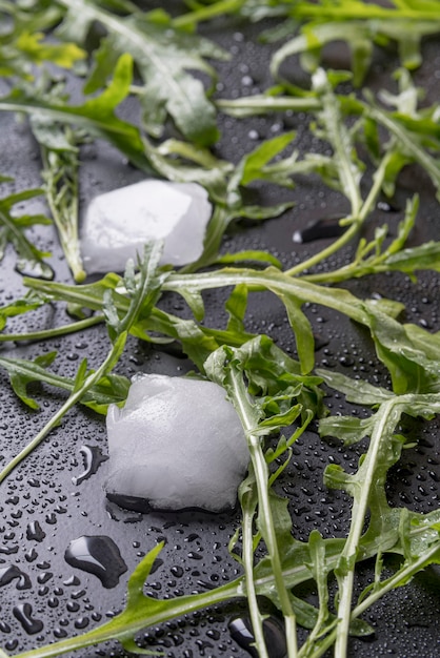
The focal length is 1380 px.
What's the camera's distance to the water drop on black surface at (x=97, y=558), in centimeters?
27.2 centimeters
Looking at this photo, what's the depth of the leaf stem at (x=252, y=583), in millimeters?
257 millimeters
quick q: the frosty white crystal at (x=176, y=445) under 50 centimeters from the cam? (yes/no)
yes
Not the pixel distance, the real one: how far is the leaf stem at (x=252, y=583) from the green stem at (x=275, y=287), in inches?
3.0 inches
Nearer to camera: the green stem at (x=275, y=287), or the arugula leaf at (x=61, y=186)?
the green stem
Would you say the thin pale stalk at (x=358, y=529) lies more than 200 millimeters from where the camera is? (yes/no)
yes
